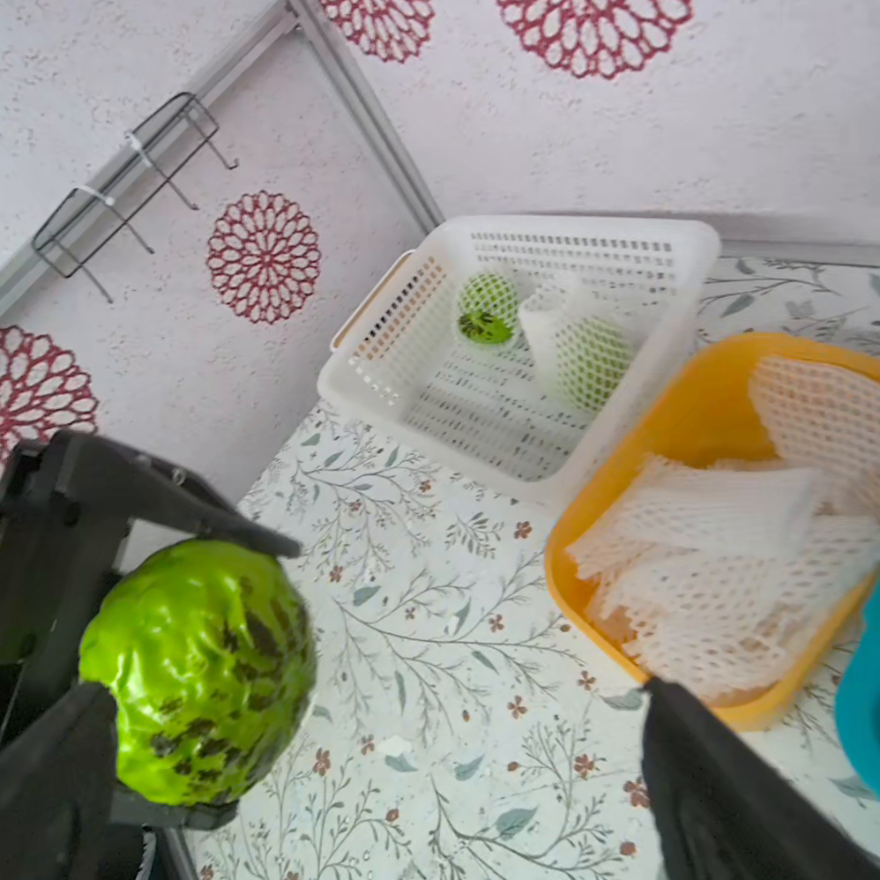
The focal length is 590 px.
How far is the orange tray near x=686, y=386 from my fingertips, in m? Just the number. 0.433
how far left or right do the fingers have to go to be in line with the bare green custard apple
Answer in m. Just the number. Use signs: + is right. -0.046
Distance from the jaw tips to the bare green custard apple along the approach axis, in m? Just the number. 0.042
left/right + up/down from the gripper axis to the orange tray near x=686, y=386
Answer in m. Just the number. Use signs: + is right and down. [0.232, 0.118]
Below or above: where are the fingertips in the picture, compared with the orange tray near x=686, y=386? below
